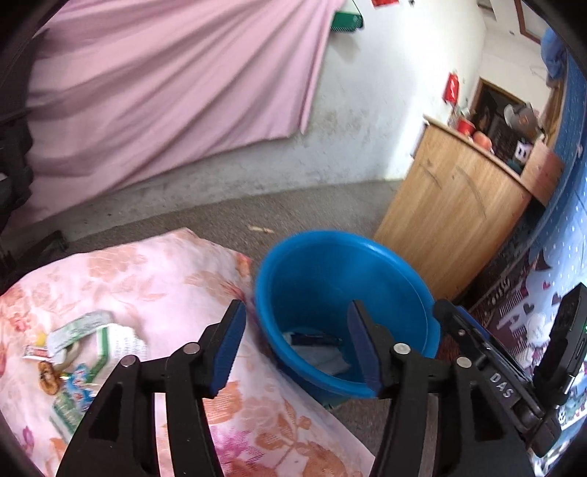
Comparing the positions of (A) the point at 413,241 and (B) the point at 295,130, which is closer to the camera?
(A) the point at 413,241

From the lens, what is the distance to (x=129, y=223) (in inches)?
34.65

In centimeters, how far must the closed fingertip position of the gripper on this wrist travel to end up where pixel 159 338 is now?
12.2

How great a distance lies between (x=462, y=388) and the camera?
4.6cm

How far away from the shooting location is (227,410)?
122 mm

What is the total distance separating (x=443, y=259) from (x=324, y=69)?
1093 millimetres

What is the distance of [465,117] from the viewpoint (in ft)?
7.573

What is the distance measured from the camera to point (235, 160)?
105.2 centimetres

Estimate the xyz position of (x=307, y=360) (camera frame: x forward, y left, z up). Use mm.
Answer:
(441, -29, -242)

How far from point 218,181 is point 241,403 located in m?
1.103

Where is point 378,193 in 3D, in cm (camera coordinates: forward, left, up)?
(176.7, -70.0, 45.1)

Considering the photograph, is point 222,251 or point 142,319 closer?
point 142,319

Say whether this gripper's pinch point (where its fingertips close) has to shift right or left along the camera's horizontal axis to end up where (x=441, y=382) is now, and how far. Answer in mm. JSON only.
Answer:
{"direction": "right", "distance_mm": 52}

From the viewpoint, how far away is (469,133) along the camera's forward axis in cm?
56.8

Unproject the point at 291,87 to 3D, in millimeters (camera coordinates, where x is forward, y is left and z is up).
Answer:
(854, 15, 737)

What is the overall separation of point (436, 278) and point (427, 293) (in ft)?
1.504

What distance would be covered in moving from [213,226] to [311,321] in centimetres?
72.6

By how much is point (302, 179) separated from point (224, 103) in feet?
2.513

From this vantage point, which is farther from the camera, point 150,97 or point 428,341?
point 150,97

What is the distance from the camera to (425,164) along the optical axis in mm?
595

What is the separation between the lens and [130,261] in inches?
7.95

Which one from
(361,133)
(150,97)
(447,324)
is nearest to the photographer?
(447,324)

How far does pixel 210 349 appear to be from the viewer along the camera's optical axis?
7.5cm

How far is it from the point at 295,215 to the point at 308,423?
112.6 cm

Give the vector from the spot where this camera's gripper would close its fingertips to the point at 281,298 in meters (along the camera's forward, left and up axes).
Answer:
(0.244, 0.021, -0.052)

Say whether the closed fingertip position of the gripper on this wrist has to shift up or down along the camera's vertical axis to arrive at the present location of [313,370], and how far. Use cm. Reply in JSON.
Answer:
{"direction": "down", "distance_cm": 8.4}

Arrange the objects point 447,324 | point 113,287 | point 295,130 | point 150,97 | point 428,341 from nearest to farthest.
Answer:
point 447,324
point 113,287
point 428,341
point 150,97
point 295,130
